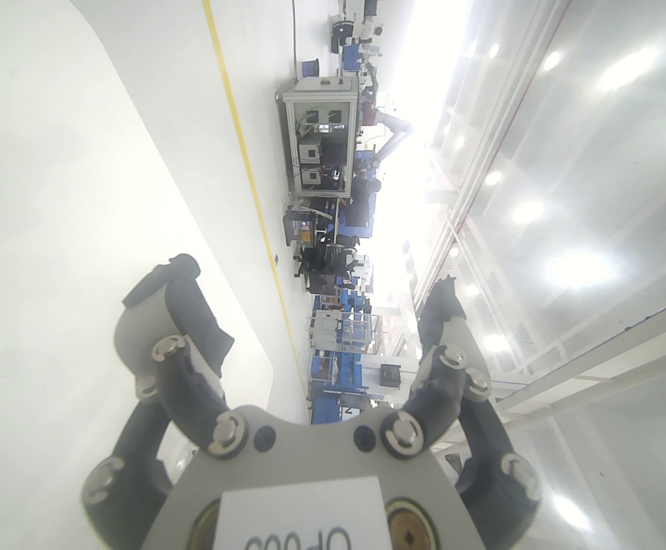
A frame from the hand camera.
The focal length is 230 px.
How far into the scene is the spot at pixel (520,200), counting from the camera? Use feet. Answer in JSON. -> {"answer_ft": 17.8}
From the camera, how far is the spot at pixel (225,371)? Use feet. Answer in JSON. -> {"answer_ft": 1.7}
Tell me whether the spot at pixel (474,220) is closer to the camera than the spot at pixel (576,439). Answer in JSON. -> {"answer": false}
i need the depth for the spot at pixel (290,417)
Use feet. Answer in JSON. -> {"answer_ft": 14.7}
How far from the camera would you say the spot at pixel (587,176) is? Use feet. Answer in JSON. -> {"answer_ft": 13.7}
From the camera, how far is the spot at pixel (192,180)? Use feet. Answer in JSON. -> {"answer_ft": 4.6}
